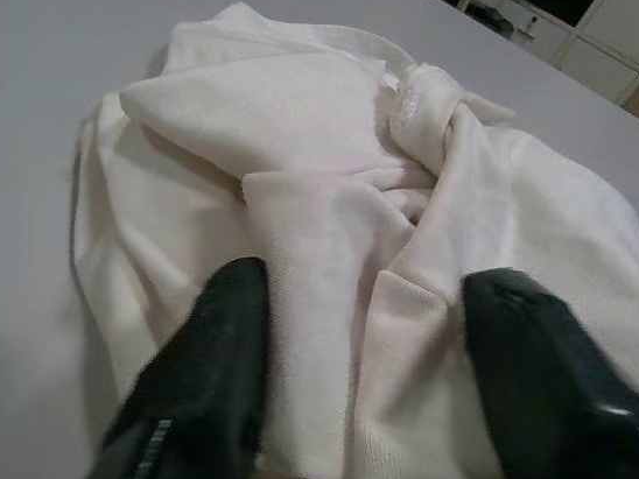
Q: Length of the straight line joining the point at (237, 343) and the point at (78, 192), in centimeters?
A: Roughly 11.2 cm in a straight line.
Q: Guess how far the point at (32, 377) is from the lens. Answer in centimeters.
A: The depth is 10.9 cm.
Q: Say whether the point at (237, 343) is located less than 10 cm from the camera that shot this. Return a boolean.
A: true
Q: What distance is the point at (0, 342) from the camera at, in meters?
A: I'd estimate 0.113 m.
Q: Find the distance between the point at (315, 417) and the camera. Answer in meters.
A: About 0.077 m.
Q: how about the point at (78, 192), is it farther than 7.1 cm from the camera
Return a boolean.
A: true
